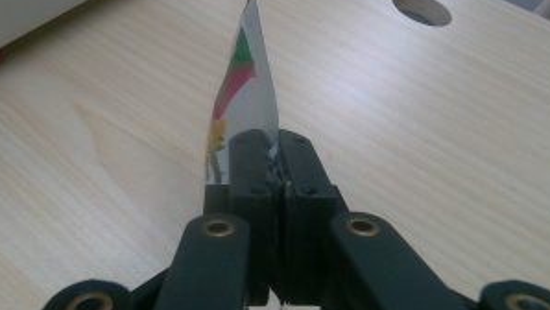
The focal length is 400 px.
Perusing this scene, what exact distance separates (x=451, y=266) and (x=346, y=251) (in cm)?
14.3

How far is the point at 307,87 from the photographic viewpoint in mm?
238

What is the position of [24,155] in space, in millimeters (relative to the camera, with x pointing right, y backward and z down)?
(-109, -164, 1)

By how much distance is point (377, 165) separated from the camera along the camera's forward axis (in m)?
0.21

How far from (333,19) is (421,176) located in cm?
13.4

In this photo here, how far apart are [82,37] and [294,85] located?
125mm

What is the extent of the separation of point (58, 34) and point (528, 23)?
370mm

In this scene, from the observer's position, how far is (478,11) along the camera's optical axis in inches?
13.78

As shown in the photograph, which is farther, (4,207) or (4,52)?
(4,52)

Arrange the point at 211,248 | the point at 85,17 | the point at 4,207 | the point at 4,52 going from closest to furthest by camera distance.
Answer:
the point at 211,248
the point at 4,207
the point at 4,52
the point at 85,17

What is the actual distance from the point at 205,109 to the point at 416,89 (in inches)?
5.43

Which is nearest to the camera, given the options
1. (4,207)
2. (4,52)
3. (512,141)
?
(4,207)

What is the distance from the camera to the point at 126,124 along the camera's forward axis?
0.19m

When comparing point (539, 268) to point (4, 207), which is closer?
point (4, 207)

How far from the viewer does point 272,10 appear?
0.28 meters

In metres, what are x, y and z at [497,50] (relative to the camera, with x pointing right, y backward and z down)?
(0.166, -0.318, -0.079)

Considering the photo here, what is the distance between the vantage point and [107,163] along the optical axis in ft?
0.57

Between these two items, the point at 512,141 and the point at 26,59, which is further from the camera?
the point at 512,141

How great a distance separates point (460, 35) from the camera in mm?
318

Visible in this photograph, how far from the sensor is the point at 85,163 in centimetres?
17.0

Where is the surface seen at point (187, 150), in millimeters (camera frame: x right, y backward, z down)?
(-42, -189, -2)

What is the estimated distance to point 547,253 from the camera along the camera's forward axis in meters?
0.21

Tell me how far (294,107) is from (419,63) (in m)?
0.11
